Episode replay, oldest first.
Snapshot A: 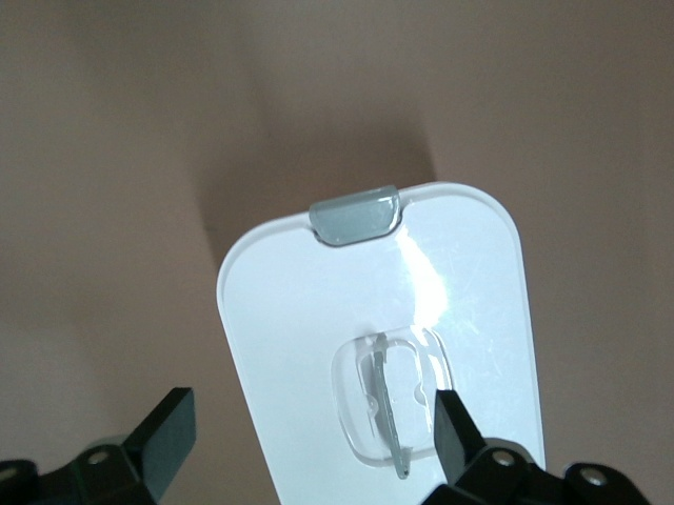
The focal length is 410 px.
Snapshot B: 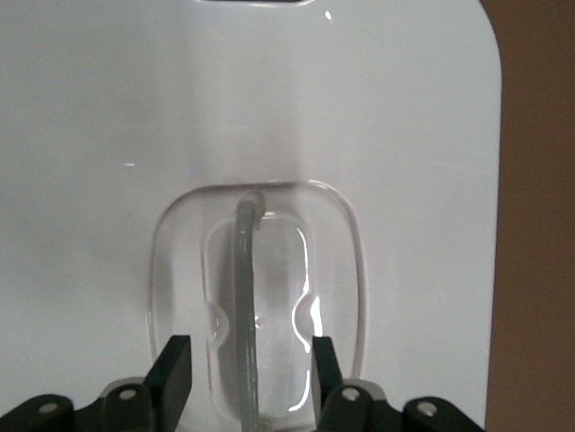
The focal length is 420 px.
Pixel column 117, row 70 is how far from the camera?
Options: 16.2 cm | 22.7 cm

16.2 cm

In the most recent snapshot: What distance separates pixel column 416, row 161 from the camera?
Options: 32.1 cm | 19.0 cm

19.0 cm

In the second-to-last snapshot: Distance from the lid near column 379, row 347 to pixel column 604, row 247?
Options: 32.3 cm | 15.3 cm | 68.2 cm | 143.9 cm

32.3 cm

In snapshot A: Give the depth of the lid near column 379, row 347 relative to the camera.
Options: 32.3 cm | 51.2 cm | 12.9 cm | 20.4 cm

32.3 cm

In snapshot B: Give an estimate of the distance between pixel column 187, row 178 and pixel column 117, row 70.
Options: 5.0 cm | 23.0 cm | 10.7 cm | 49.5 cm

5.0 cm

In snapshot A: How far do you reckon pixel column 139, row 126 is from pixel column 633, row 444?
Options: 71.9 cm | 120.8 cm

71.9 cm

